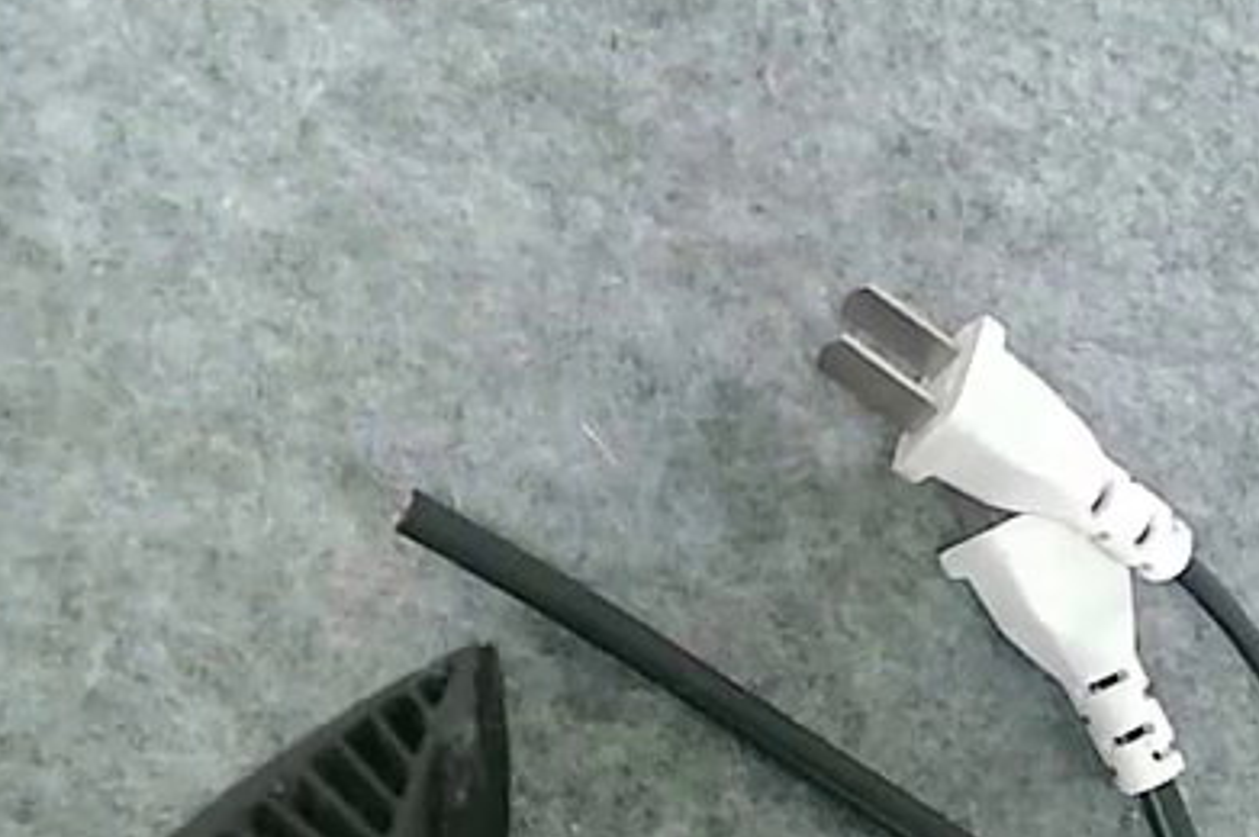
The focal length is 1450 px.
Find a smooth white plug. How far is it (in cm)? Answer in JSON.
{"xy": [1057, 593], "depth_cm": 17.3}
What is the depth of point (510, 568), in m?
0.162
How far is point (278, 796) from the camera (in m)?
0.103
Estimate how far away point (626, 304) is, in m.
0.180
